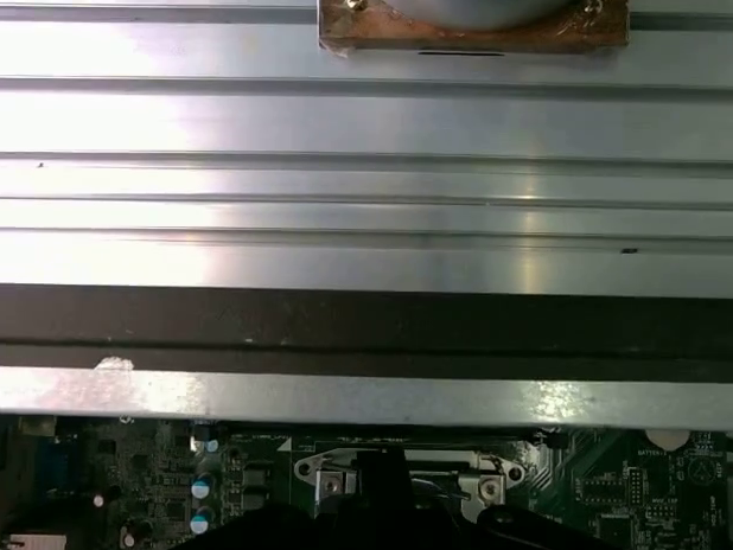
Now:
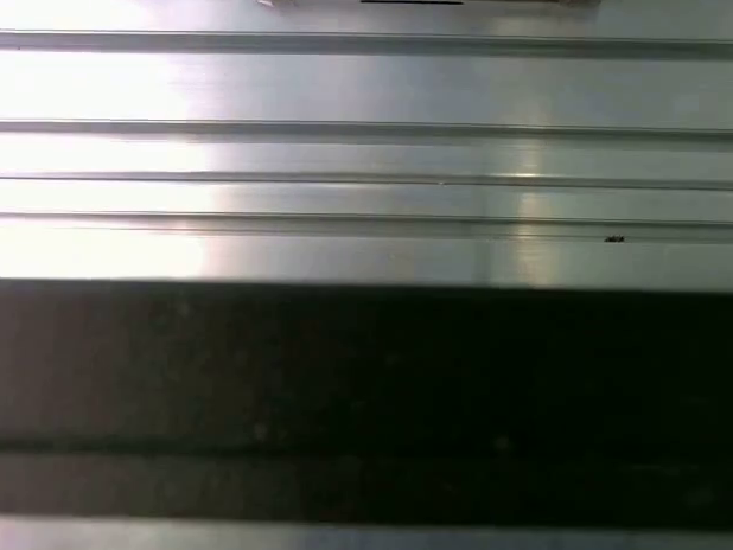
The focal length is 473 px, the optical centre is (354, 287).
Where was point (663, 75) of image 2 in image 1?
[669, 115]
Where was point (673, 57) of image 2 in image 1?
[677, 101]
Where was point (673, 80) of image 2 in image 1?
[677, 119]
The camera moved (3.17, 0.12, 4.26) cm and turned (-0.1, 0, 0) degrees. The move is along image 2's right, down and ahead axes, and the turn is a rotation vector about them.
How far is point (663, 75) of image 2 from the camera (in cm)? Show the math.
Same point in image 1: (669, 115)
Lens distortion: small
Corrected for the turn = (669, 115) rotated by (0.1, 0, 0) degrees = (669, 114)
Disparity in y = 114 - 75 = 39 px
Pixels from centre = 114 - 287 = -173 px
Depth = (focal length * move down - pixels from centre * move ahead) / disparity = (473 * 0.12 - (-173) * 4.26) / 39 = (56.76 - (-736.98)) / 39 = 793.74 / 39 = 20.4 cm
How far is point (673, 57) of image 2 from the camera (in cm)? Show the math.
Same point in image 1: (677, 101)
Lens distortion: small
Corrected for the turn = (677, 101) rotated by (0.1, 0, 0) degrees = (677, 100)
Disparity in y = 100 - 57 = 43 px
Pixels from centre = 100 - 287 = -187 px
Depth = (focal length * move down - pixels from centre * move ahead) / disparity = (473 * 0.12 - (-187) * 4.26) / 43 = (56.76 - (-796.62)) / 43 = 853.38 / 43 = 19.8 cm
